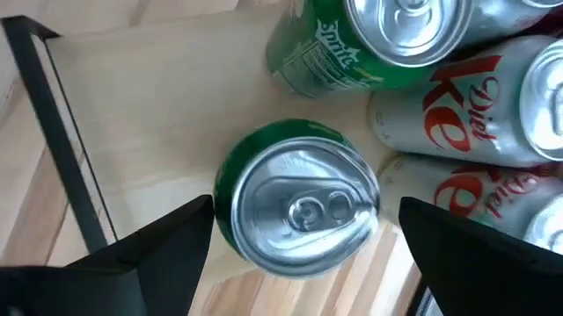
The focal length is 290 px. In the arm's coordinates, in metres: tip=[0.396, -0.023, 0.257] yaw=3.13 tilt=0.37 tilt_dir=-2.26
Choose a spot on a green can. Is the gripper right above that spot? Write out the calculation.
Green can: pixel (299, 197)
Going straight down, the gripper lands at: (314, 206)
Gap right in the picture ≈ -0.007 m
Gap up in the picture ≈ 0.005 m
Picture right, in the arm's axes = (cos(yaw), sin(yaw)) = (cos(3.13), sin(3.13)) = (-1.000, 0.012)
Picture up, in the arm's axes = (-sin(yaw), cos(yaw)) = (-0.012, -1.000)
Move = gap right × picture right + gap up × picture up = -0.007 × (-1.000, 0.012) + 0.005 × (-0.012, -1.000) = (0.007, -0.005) m
Target = tip + move = (0.396, -0.023) + (0.007, -0.005) = (0.403, -0.028) m
Length of the move = √(0.007² + (-0.005)²) = 0.009 m
Lined up (within 0.02 m)? 0.009 < 0.02, so yes
